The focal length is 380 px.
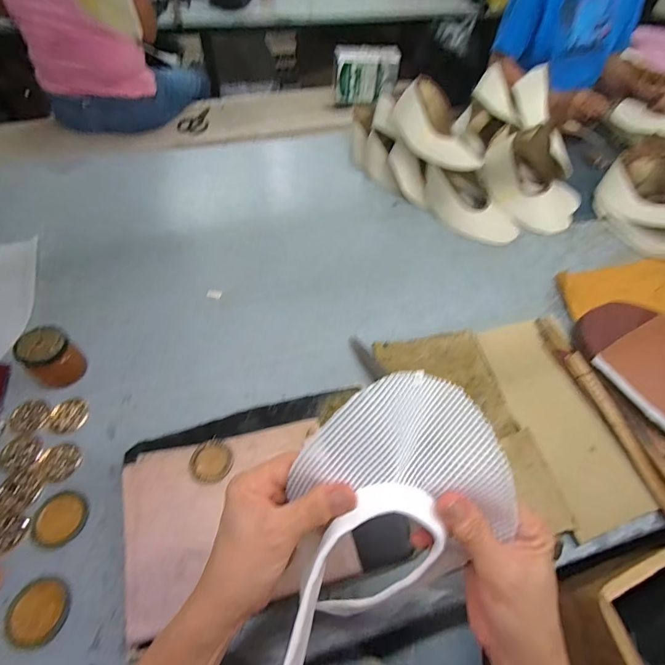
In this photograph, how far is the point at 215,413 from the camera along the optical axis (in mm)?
510

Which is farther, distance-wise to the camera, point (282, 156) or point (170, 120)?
point (170, 120)

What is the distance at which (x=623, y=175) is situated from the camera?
793 mm

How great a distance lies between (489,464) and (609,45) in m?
1.390

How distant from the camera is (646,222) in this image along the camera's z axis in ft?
2.485

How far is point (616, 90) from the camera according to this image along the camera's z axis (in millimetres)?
1151

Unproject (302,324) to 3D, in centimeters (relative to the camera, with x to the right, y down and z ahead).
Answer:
(-4.7, -1.2, 59.2)

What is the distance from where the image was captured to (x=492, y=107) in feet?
2.745

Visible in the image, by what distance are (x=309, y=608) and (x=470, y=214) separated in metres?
0.697

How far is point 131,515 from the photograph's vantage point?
393mm

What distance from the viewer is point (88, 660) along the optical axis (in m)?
0.359

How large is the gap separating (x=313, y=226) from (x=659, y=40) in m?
1.364

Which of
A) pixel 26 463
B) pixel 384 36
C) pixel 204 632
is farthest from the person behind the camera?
pixel 384 36

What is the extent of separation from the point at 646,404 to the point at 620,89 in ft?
3.732

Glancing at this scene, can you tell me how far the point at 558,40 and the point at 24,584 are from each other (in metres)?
1.564

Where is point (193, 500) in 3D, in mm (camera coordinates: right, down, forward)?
(-150, 181, 405)

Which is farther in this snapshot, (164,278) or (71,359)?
(164,278)

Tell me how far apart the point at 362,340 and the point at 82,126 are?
118.2cm

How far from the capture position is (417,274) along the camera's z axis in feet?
2.195

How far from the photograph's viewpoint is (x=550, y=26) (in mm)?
1026

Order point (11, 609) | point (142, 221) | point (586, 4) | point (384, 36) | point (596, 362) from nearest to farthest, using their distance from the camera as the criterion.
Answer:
point (11, 609), point (596, 362), point (142, 221), point (586, 4), point (384, 36)

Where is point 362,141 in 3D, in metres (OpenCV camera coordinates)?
(0.065, -0.418, 0.827)

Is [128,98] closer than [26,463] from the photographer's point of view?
No
